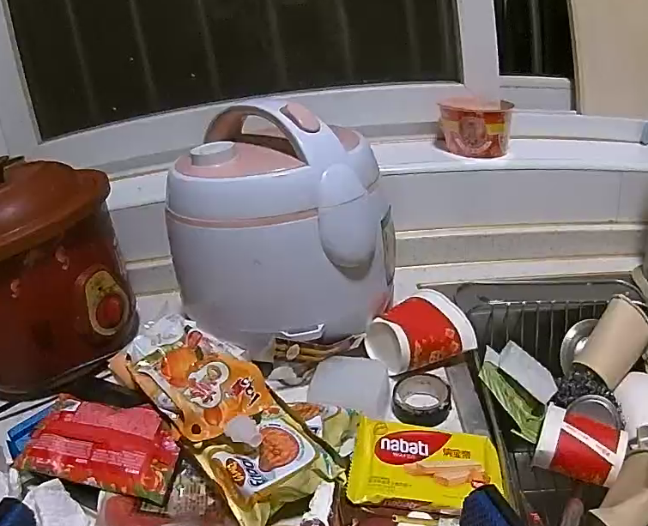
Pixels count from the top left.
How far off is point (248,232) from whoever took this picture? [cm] Around 40.6 cm.
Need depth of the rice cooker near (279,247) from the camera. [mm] I'd say 409 mm.
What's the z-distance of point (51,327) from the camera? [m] I'd estimate 0.449 m.
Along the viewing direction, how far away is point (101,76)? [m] That's 0.669 m.
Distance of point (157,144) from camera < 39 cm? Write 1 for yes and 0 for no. 0
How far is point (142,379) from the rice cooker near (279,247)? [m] The distance is about 0.147 m.
